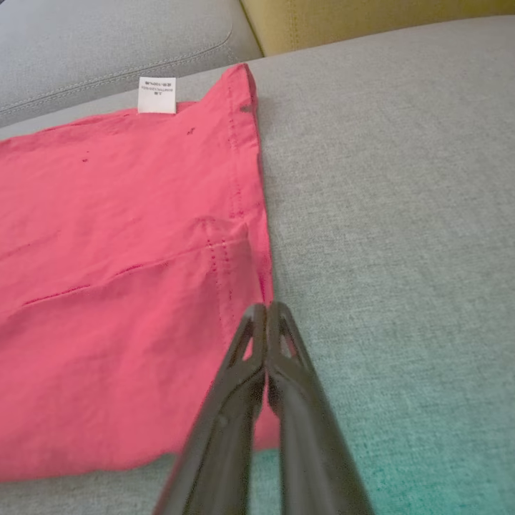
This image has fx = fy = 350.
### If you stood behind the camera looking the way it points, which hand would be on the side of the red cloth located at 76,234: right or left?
left

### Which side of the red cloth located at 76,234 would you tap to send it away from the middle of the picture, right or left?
right

